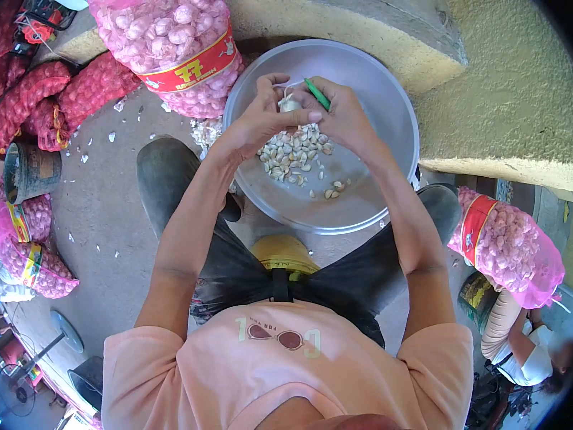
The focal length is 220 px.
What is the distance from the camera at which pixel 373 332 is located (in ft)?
1.259

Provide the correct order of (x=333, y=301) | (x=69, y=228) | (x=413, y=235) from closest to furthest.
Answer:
(x=413, y=235) → (x=333, y=301) → (x=69, y=228)

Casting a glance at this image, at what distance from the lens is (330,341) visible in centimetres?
20.9

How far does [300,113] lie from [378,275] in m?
0.307

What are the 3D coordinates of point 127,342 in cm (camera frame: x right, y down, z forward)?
(-16.4, 13.5, 15.8)

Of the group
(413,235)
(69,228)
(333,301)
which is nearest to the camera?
(413,235)

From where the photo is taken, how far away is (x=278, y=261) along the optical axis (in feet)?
1.718

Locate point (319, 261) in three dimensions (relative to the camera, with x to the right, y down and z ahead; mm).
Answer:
(130, 178, 842)

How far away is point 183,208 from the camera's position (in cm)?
27.2

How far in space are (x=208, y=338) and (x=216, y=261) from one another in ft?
0.638

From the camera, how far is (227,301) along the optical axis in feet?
1.344

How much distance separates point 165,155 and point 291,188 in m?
0.518

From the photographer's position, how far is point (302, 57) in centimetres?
55.8

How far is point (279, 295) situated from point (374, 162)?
0.246 m

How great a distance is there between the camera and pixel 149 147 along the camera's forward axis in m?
0.291

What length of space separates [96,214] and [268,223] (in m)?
0.813

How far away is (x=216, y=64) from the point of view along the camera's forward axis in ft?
1.365

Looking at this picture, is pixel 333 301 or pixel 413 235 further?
pixel 333 301

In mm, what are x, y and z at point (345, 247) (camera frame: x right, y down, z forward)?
(233, 126, 846)

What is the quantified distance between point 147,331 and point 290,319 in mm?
165

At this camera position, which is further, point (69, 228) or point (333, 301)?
point (69, 228)

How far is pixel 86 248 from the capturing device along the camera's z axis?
775 millimetres
